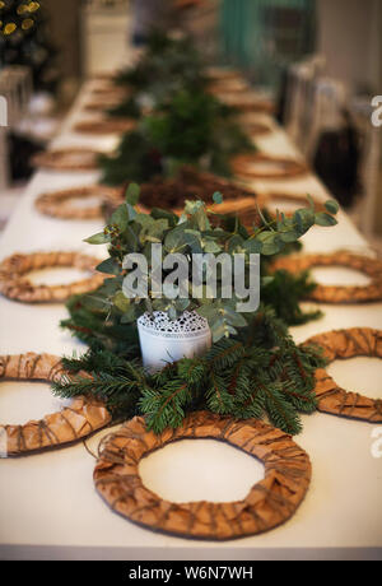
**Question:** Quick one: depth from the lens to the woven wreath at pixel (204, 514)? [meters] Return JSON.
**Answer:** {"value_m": 1.54}

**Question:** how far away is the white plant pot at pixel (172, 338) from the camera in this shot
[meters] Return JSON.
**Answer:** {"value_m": 1.81}

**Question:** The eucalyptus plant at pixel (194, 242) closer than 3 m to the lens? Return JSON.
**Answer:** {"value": true}

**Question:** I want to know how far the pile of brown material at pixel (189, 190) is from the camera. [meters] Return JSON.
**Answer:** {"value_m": 2.40}

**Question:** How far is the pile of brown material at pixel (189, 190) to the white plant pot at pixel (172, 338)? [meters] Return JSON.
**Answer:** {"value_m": 0.67}

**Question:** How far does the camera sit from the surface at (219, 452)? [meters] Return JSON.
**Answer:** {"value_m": 1.71}

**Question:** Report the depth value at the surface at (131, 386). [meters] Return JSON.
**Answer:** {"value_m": 1.78}

